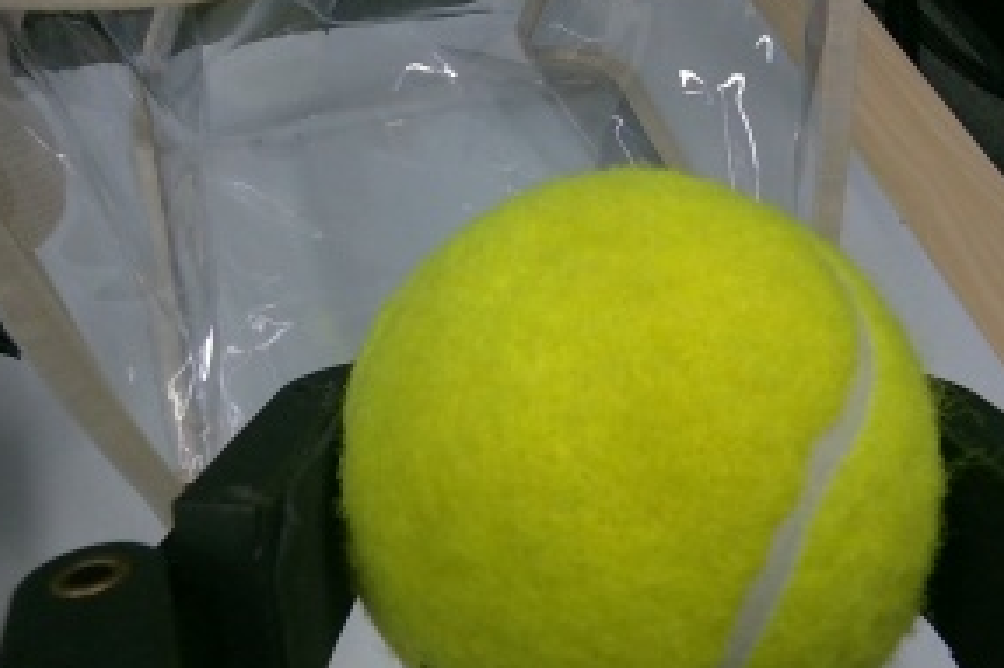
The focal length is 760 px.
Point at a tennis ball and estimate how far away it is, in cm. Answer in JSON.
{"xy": [641, 466], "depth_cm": 4.9}
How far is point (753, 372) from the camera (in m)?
0.050
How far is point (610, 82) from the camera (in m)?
0.402
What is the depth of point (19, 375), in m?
0.296
